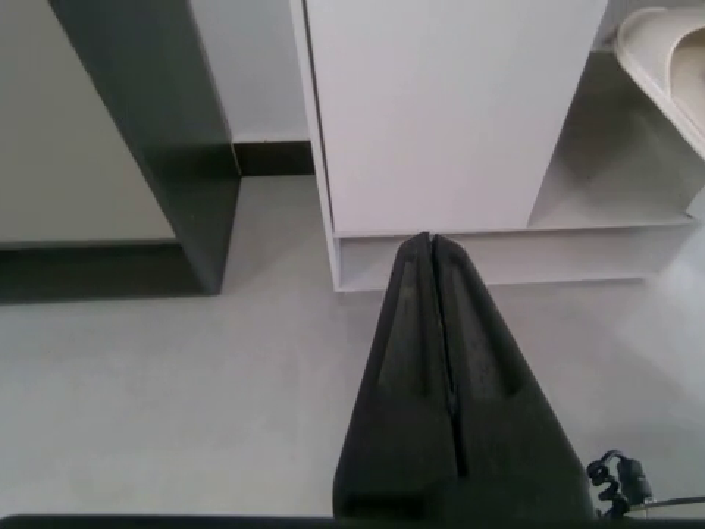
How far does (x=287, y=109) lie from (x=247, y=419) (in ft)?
1.490

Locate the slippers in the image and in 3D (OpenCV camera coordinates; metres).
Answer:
(695, 74), at (0.267, -0.149, 0.355)

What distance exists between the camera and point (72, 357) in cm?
66.6

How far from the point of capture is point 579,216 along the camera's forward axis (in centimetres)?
58.7

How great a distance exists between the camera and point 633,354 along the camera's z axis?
62.7 centimetres

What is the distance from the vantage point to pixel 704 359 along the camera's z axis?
0.616 meters

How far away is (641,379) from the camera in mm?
605

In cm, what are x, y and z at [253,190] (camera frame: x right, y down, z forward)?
(-16.7, -12.4, 83.2)

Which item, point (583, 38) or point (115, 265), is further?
point (115, 265)

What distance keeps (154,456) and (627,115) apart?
78.7cm

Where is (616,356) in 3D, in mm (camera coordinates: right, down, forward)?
(360, 126, 627)

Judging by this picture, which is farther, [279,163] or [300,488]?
[279,163]

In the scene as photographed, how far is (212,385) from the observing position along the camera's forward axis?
63.5 centimetres

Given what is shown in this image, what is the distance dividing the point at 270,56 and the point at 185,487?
0.562 metres

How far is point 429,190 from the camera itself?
0.526 meters

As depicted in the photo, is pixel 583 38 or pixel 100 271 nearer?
pixel 583 38

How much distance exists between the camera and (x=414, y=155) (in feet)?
1.600

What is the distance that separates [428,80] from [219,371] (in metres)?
0.448
